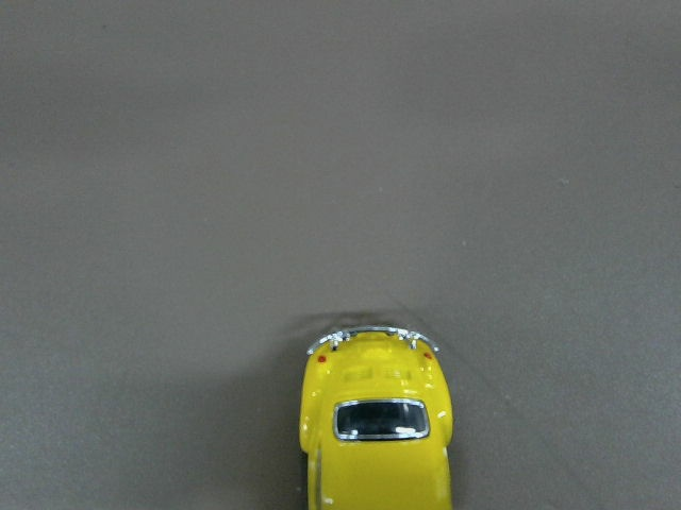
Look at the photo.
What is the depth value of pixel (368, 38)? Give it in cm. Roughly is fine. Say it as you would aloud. seventeen centimetres
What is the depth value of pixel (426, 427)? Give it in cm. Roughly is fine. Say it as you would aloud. fourteen centimetres
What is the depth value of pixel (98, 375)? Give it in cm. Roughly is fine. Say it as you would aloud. seventeen centimetres
